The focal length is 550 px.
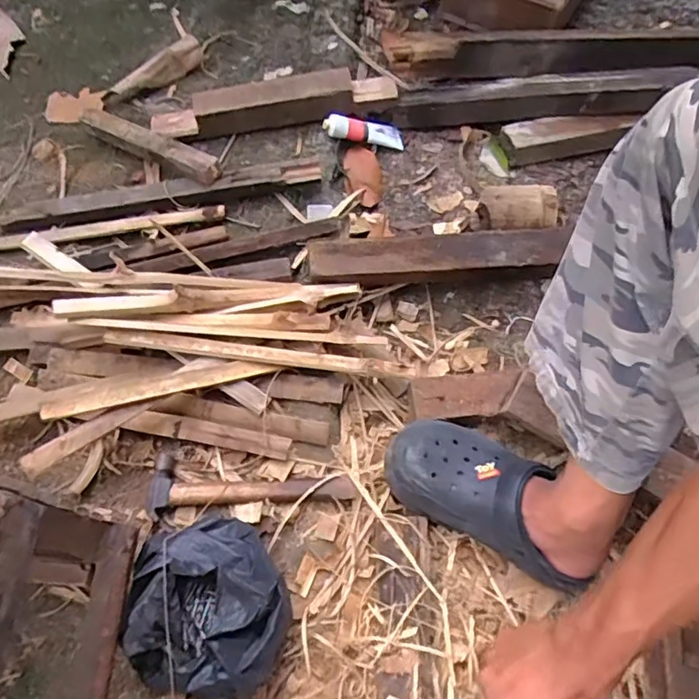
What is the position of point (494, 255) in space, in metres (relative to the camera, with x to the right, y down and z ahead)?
(0.203, -0.131, 0.777)

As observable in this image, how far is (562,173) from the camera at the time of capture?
0.915 meters

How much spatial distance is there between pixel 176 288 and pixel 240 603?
37.3cm

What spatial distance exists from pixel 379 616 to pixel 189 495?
0.845 feet

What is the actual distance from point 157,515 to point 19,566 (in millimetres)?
237

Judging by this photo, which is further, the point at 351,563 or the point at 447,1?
the point at 447,1

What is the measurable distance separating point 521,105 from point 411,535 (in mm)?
699

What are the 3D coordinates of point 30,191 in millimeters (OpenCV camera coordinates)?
(-496, -246, 862)

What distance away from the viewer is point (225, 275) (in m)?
0.775

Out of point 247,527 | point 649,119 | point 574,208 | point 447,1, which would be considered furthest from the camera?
point 447,1

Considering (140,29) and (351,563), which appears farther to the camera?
(140,29)

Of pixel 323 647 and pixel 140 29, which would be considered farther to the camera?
pixel 140 29

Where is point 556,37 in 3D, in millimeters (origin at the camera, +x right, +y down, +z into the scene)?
(334, -504, 894)

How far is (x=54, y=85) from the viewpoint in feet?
3.127

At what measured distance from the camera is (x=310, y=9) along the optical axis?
39.43 inches

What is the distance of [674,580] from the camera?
354 mm

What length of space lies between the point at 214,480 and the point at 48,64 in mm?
793

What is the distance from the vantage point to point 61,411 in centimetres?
61.2

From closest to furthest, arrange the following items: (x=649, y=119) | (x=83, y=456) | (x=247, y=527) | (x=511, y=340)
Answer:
(x=649, y=119) → (x=247, y=527) → (x=83, y=456) → (x=511, y=340)

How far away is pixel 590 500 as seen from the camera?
0.560 meters

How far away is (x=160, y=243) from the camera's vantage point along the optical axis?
0.776m

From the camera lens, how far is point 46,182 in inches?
34.10

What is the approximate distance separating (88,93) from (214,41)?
0.235m
